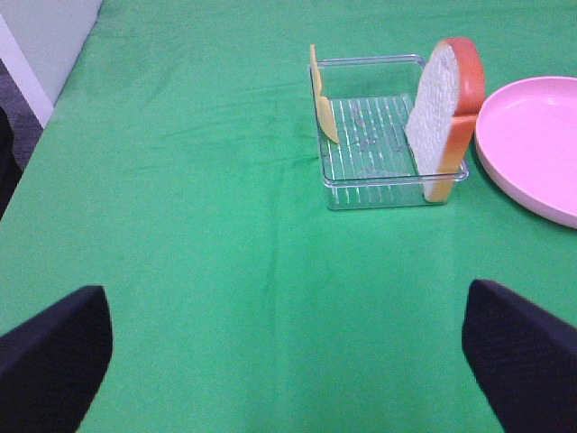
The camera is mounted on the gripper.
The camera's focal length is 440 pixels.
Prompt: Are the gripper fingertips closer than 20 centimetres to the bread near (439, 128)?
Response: No.

